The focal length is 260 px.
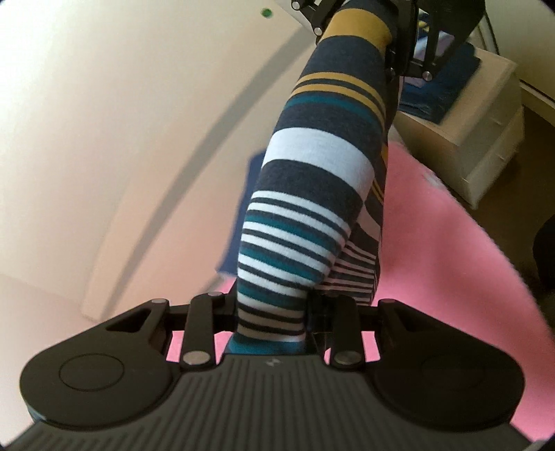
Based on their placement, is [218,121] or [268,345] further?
[218,121]

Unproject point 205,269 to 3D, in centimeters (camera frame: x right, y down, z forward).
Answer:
(-26.1, 18.0, 93.7)

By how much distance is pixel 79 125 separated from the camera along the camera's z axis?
1.682 feet

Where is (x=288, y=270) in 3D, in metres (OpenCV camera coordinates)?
(0.005, 0.020, 0.103)

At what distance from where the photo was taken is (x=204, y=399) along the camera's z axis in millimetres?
46

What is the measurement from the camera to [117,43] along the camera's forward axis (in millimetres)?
415

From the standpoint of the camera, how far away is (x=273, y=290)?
10.3 cm

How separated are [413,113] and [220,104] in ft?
1.66

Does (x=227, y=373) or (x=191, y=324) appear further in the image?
(x=191, y=324)

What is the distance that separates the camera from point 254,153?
2.211 feet

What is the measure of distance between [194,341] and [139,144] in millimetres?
665

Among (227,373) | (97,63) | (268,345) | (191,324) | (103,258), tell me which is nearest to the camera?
(227,373)

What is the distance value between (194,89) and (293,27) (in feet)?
0.91

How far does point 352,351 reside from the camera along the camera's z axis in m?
0.06

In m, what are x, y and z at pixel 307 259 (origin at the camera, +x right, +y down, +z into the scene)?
(0.013, 0.015, 0.104)

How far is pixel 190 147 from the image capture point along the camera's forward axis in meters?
0.63

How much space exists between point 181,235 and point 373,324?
800mm

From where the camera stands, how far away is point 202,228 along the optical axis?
809 mm

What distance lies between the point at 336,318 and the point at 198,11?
0.63 m

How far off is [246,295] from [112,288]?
42.81 inches

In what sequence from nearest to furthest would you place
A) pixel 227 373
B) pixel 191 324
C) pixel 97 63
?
pixel 227 373 < pixel 191 324 < pixel 97 63

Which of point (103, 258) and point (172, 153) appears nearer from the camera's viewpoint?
point (172, 153)

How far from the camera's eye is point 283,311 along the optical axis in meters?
0.10
